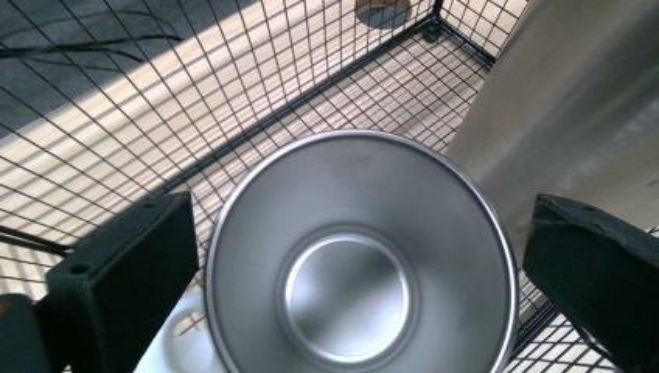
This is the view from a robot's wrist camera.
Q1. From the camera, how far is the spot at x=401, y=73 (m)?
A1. Around 0.259 m.

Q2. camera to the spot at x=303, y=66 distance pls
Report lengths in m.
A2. About 0.268 m from the camera.

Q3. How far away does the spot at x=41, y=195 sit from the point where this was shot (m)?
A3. The camera is 0.234 m from the spot at x=41, y=195.

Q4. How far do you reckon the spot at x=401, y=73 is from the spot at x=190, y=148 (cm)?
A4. Straight line: 16.8 cm.

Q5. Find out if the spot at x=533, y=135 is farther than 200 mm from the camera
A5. no

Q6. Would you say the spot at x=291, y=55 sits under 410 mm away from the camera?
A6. yes

